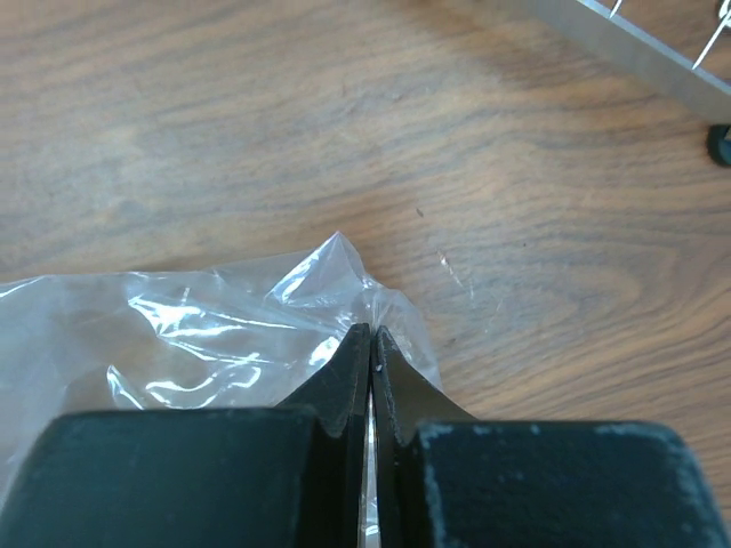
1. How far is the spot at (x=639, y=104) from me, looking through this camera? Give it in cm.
18
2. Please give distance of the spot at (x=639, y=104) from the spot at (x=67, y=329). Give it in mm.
256
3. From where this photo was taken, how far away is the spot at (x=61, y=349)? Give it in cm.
19
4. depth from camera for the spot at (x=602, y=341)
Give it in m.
0.20
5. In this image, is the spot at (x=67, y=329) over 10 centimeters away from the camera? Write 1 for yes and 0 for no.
1
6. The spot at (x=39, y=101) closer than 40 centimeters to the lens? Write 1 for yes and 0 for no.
1
